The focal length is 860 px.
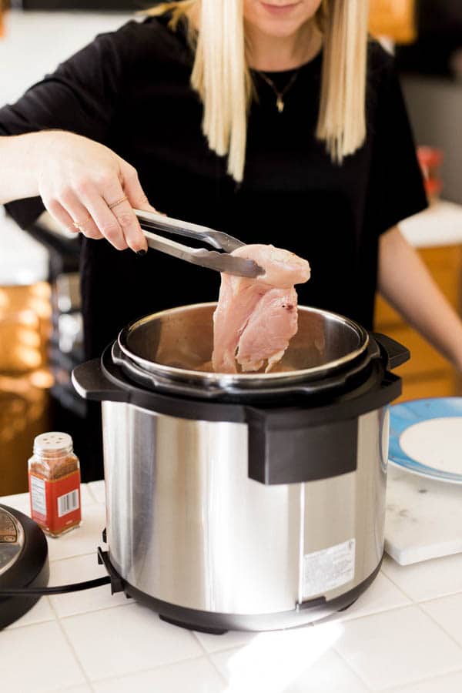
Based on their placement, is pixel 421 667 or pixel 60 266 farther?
pixel 60 266

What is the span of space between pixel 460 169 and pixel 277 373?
2803 mm

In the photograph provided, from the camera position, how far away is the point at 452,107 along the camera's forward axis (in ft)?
10.9

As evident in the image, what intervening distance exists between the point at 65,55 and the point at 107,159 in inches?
78.8

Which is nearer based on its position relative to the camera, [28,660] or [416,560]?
[28,660]

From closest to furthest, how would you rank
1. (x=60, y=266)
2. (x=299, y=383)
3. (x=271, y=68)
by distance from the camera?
(x=299, y=383), (x=271, y=68), (x=60, y=266)

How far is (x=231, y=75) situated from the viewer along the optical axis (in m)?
1.34

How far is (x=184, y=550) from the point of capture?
2.66ft

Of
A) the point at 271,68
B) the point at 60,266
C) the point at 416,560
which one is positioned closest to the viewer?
the point at 416,560

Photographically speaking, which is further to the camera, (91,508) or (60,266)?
(60,266)

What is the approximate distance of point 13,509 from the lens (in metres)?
0.98

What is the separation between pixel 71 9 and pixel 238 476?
1918 millimetres

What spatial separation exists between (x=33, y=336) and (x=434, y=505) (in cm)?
156

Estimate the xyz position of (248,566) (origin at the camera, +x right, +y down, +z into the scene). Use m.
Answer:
(0.02, 0.21, 0.80)

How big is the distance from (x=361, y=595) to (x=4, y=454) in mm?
1715

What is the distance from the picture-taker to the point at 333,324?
3.27 feet

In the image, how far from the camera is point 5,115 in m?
1.31

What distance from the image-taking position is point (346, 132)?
1.43 meters

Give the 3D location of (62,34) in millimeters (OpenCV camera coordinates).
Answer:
(-548, -1018, 2791)

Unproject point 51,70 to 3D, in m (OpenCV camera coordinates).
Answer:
(-0.59, -0.90, 2.80)

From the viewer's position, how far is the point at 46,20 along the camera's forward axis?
276 centimetres

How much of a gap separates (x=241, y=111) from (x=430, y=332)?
0.51 m

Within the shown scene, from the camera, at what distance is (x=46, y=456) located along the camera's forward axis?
0.96 m
